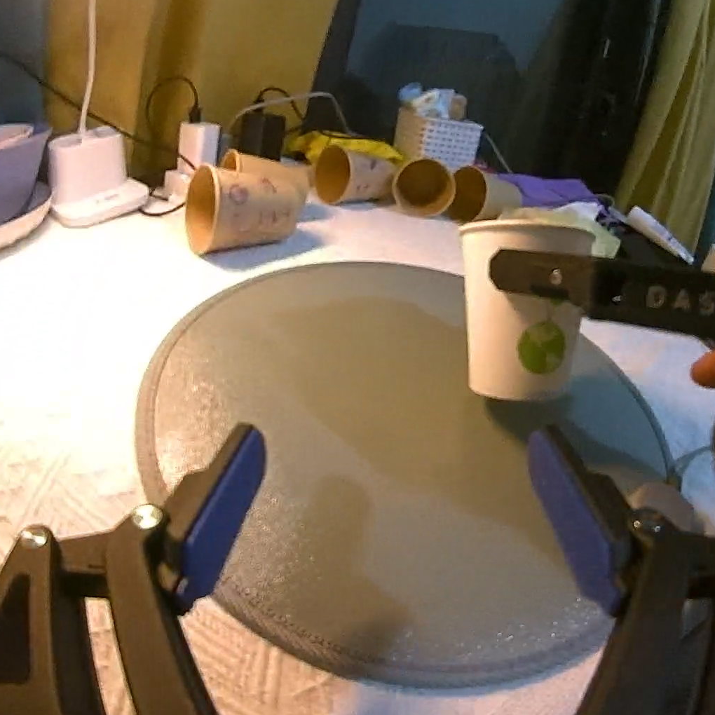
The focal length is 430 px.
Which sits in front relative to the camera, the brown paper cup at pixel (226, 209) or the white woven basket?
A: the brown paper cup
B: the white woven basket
A
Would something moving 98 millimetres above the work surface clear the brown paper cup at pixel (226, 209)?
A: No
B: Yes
B
